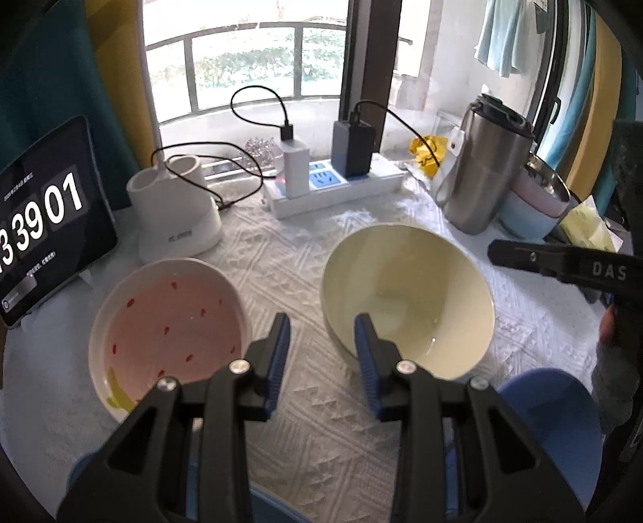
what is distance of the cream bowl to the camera 197 mm
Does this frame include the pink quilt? no
